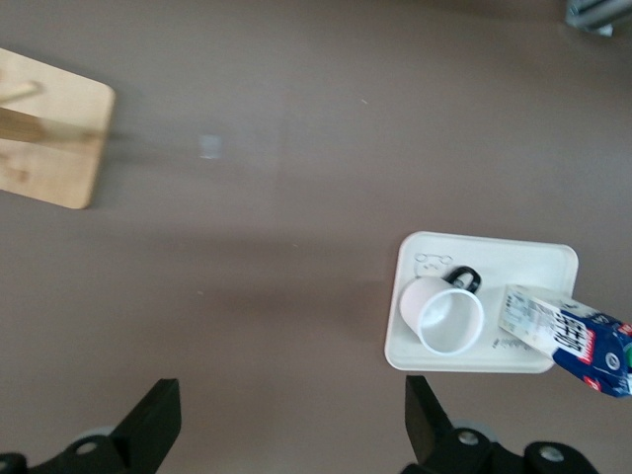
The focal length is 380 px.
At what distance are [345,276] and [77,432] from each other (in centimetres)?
44.0

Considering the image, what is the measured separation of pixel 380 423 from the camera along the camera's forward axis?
61.5 centimetres

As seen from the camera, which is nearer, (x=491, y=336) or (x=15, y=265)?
(x=15, y=265)

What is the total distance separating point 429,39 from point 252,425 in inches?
24.23

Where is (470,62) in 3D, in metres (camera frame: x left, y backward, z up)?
(-0.214, -0.537, 0.253)

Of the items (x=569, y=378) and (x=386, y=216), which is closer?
(x=386, y=216)

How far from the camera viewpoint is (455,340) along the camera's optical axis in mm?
560

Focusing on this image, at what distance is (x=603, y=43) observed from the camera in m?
0.563

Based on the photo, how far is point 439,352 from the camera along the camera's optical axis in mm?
537

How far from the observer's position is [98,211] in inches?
19.41

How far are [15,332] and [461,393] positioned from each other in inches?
26.15

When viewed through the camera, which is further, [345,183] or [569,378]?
[569,378]

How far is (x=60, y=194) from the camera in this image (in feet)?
1.565

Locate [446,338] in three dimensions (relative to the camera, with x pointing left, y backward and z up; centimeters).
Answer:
(-19.2, -57.4, -14.6)

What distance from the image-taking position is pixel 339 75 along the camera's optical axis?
1.682 feet

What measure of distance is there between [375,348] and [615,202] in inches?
17.91

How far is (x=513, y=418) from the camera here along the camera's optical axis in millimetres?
656

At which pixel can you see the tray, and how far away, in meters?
[533,259], 0.606 meters
